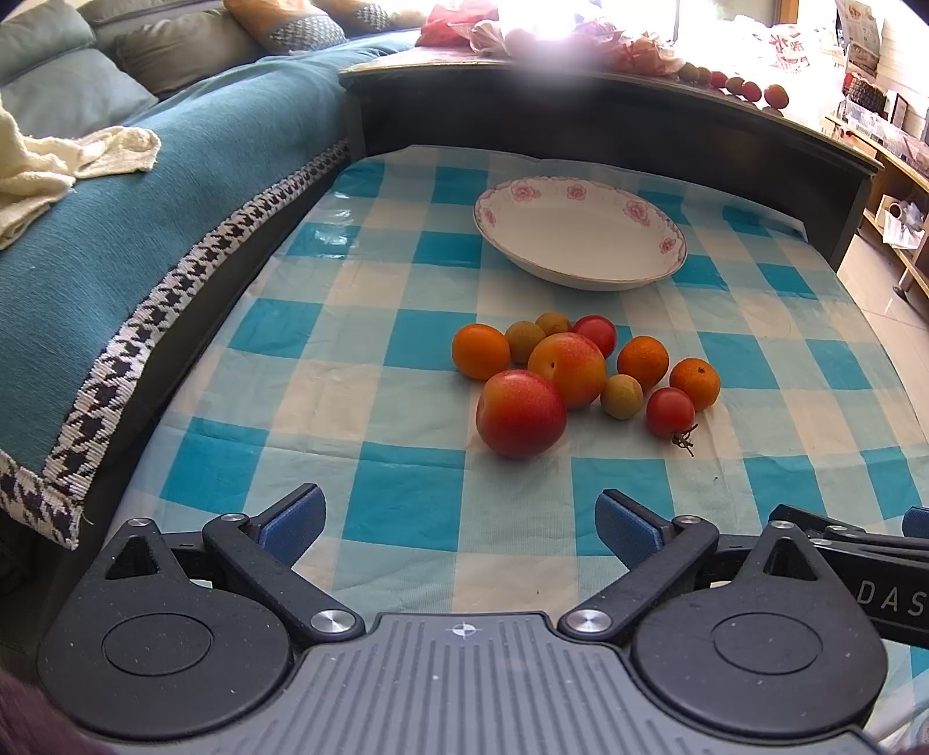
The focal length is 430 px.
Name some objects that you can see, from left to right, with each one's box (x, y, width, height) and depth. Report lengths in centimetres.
1. small orange fruit: [452, 323, 58, 57]; 25.0 cm
2. white floral bowl: [474, 176, 213, 114]; 37.1 cm
3. red apple: [476, 369, 91, 89]; 20.6 cm
4. red apple: [527, 332, 80, 78]; 22.6 cm
5. red tomato: [572, 315, 45, 42]; 26.4 cm
6. small green fruit: [600, 374, 44, 46]; 23.4 cm
7. small orange fruit: [617, 336, 52, 56]; 24.5 cm
8. red tomato: [646, 387, 50, 68]; 22.5 cm
9. small orange fruit: [669, 358, 52, 54]; 23.8 cm

